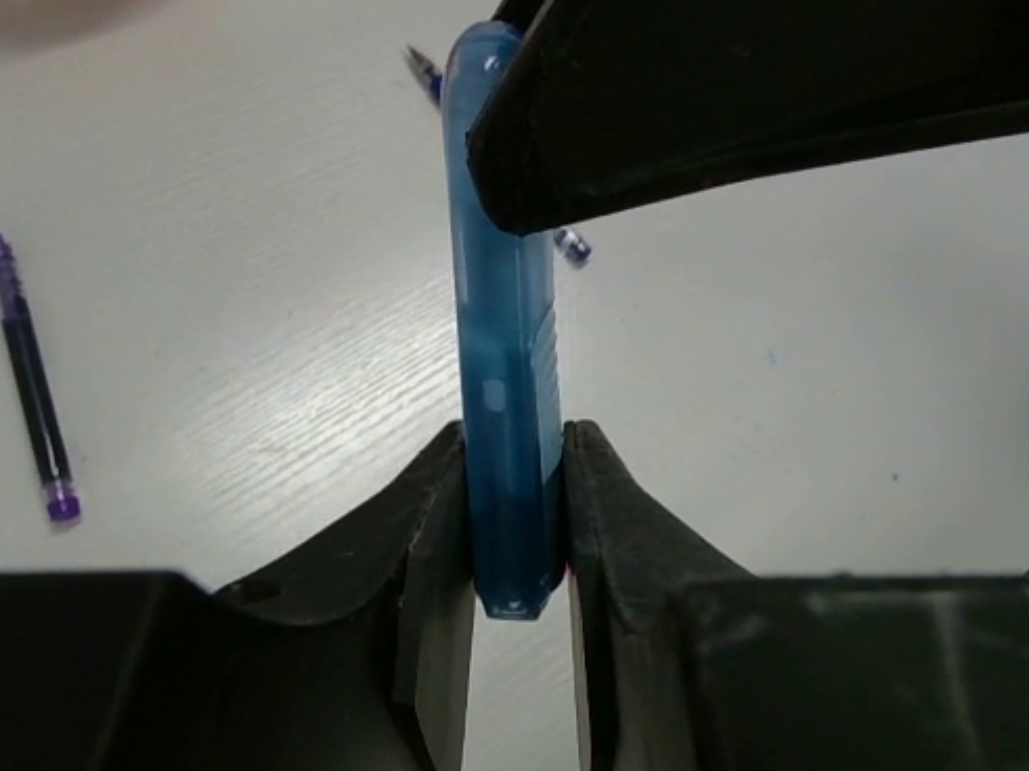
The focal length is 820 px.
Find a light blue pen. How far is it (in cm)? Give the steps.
Pixel: (504, 271)
Edges: (458, 324), (554, 318)
Size in pixels = sqrt((554 - 458)^2 + (324 - 318)^2) = 96 px
Actual size: about 1.4 cm
Depth = focal length * actual size / size in pixels = 820 * 1.4 / 96 = 12.0 cm
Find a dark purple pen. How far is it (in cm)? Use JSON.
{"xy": [15, 317], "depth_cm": 29.0}
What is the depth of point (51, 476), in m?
0.270
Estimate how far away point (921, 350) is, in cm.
39.4
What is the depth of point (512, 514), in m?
0.113
